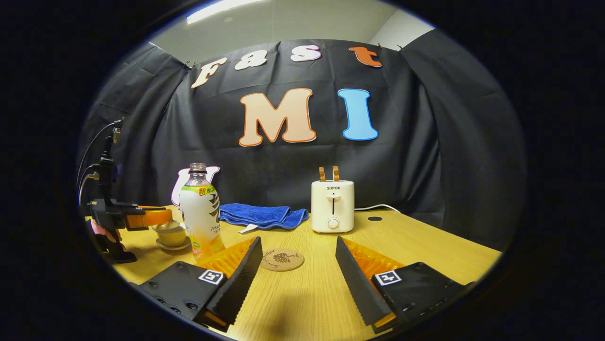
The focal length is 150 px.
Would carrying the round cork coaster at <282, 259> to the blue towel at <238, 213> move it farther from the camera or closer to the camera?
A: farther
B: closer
A: farther
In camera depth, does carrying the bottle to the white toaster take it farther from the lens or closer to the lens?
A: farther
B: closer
A: farther
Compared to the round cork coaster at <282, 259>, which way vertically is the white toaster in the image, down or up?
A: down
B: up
B: up
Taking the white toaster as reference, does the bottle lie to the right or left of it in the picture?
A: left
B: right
A: left
